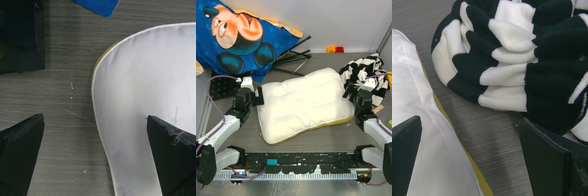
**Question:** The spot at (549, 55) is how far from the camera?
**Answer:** Along the camera's viewing axis, the spot at (549, 55) is 18.6 cm out.

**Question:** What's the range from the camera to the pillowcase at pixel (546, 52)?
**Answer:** The distance from the camera to the pillowcase at pixel (546, 52) is 18.6 cm.

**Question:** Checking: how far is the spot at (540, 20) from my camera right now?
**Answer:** The estimated depth of the spot at (540, 20) from the camera is 24.0 cm.

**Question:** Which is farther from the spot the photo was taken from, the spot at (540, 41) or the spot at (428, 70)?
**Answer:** Comparing how far the spot at (540, 41) and the spot at (428, 70) are from the camera, the farther is the spot at (428, 70).

